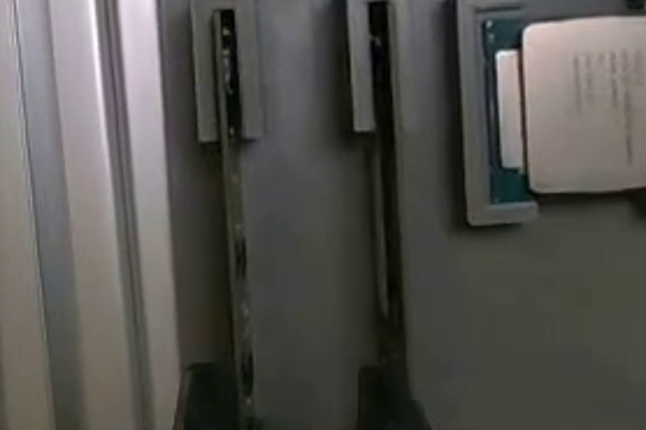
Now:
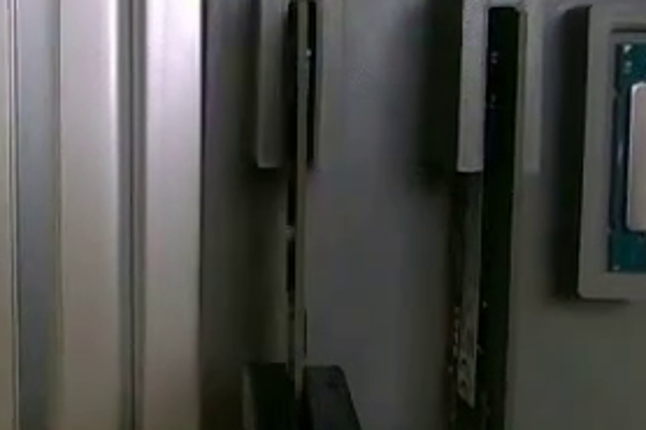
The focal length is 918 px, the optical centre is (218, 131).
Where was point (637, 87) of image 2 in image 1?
[500, 54]
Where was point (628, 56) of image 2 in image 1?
[491, 30]
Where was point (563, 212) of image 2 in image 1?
[459, 159]
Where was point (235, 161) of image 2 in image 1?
[189, 140]
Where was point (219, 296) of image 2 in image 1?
[193, 246]
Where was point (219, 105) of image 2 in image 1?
[180, 97]
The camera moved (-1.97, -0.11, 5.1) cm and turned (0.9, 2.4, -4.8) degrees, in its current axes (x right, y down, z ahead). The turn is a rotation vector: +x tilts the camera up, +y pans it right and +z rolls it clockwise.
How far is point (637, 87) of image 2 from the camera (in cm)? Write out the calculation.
Match in image 1: (500, 54)
Lens distortion: small
Without the rotation = (500, 54) rotated by (-0.9, -2.4, 4.8) degrees = (463, 91)
Parallax in x = 463 - 637 = -174 px
Pixels from centre = 463 - 218 = 245 px
Depth = (focal length * move right - pixels from centre * move ahead) / parallax = (918 * (-1.97) - 245 * 5.1) / (-174) = (-1808.46 - 1249.5) / (-174) = -3057.96 / (-174) = 17.6 cm
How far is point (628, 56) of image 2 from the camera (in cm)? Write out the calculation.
Match in image 1: (491, 30)
Lens distortion: small
Without the rotation = (491, 30) rotated by (-0.9, -2.4, 4.8) degrees = (456, 67)
Parallax in x = 456 - 628 = -172 px
Pixels from centre = 456 - 218 = 238 px
Depth = (focal length * move right - pixels from centre * move ahead) / parallax = (918 * (-1.97) - 238 * 5.1) / (-172) = (-1808.46 - 1213.8) / (-172) = -3022.26 / (-172) = 17.6 cm
